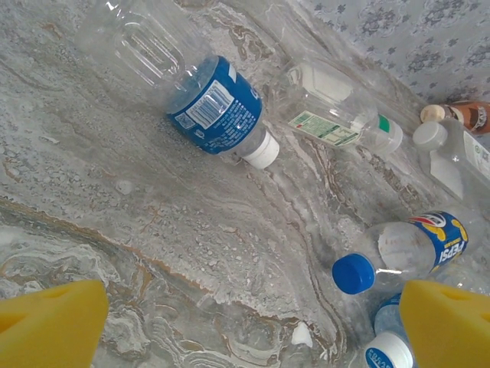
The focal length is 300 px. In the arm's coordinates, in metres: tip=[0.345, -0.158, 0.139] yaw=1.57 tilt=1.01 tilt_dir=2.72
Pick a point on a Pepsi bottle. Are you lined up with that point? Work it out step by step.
Pepsi bottle: at (425, 245)
Where the gripper would land if lowered vertically: (146, 310)
Offset right in the image ≈ 0.225 m
Offset up in the image ≈ 0.057 m
Image right, in the arm's axes = (cos(yaw), sin(yaw)) = (cos(1.57), sin(1.57)) = (0.001, 1.000)
Image up, in the arm's axes = (-sin(yaw), cos(yaw)) = (-1.000, 0.001)
Move = offset right × image right + offset up × image up = 0.225 × (0.001, 1.000) + 0.057 × (-1.000, 0.001) = (-0.057, 0.225) m
Target = tip + move = (0.345, -0.158) + (-0.057, 0.225) = (0.288, 0.067) m
Distance to move = √((-0.057)² + 0.225²) = 0.232 m
Lined up (within 0.02 m)? 0.232 ≥ 0.02, so no
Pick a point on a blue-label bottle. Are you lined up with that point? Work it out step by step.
Blue-label bottle: at (214, 107)
Where the gripper would land if lowered vertically: (146, 310)
Offset right in the image ≈ 0.011 m
Offset up in the image ≈ 0.122 m
Image right, in the arm's axes = (cos(yaw), sin(yaw)) = (cos(1.57), sin(1.57)) = (0.001, 1.000)
Image up, in the arm's axes = (-sin(yaw), cos(yaw)) = (-1.000, 0.001)
Move = offset right × image right + offset up × image up = 0.011 × (0.001, 1.000) + 0.122 × (-1.000, 0.001) = (-0.122, 0.011) m
Target = tip + move = (0.345, -0.158) + (-0.122, 0.011) = (0.223, -0.147) m
Distance to move = √((-0.122)² + 0.011²) = 0.122 m
Lined up (within 0.02 m)? 0.122 ≥ 0.02, so no
